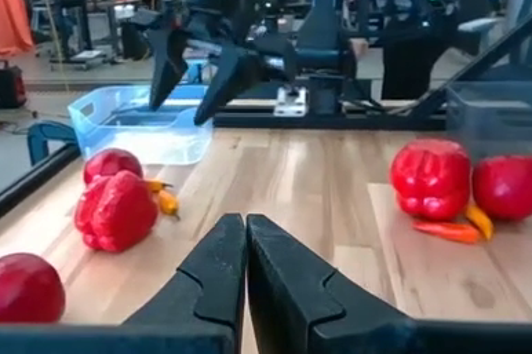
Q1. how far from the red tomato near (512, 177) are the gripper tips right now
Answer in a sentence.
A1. The Euclidean distance from the gripper fingertips to the red tomato near (512, 177) is 16.8 inches.

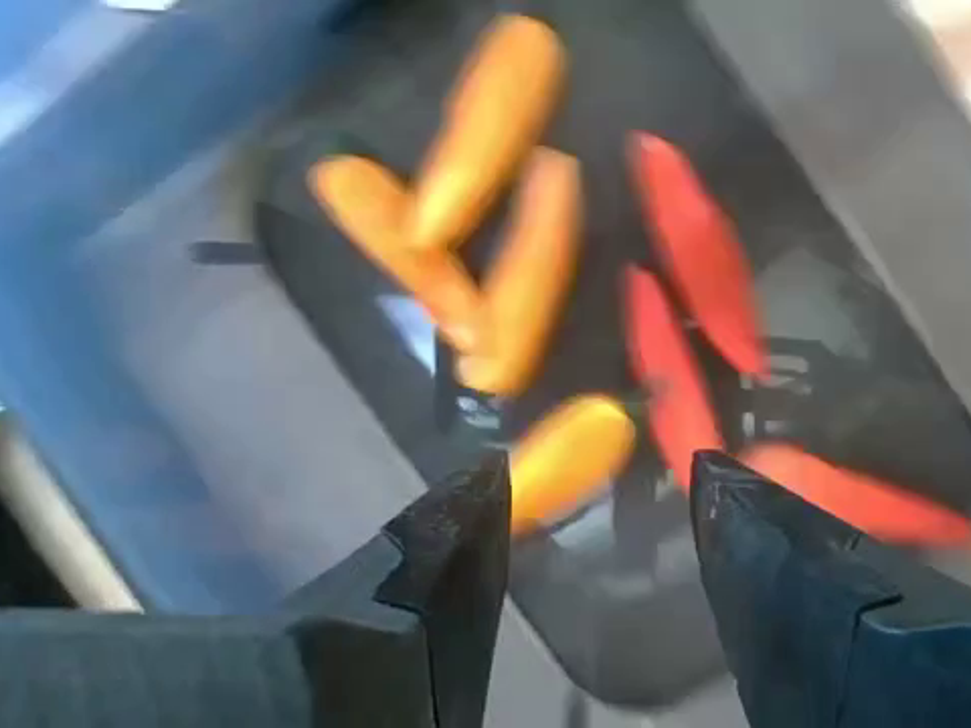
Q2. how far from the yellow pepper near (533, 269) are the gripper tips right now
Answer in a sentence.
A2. The Euclidean distance from the gripper fingertips to the yellow pepper near (533, 269) is 2.2 inches.

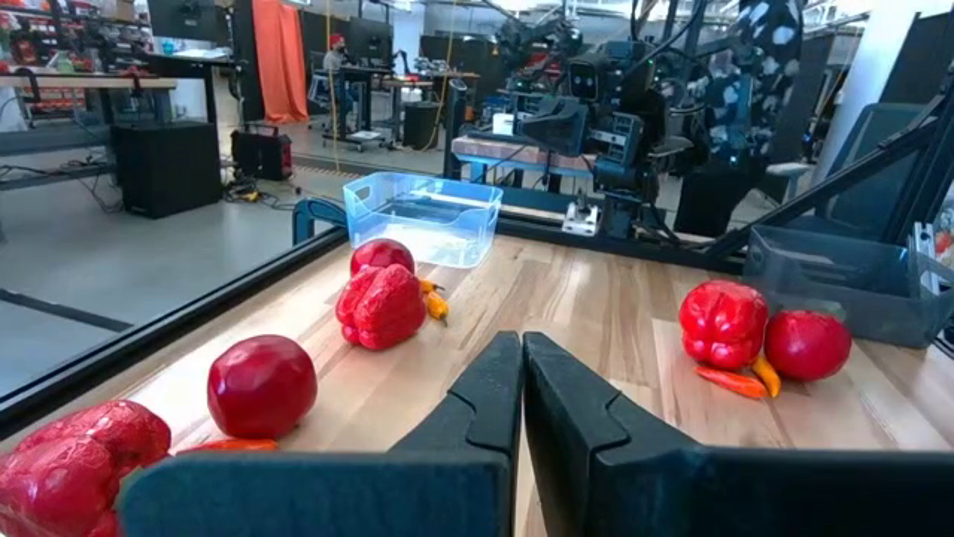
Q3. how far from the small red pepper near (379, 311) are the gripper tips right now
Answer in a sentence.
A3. The Euclidean distance from the gripper fingertips to the small red pepper near (379, 311) is 12.5 inches.

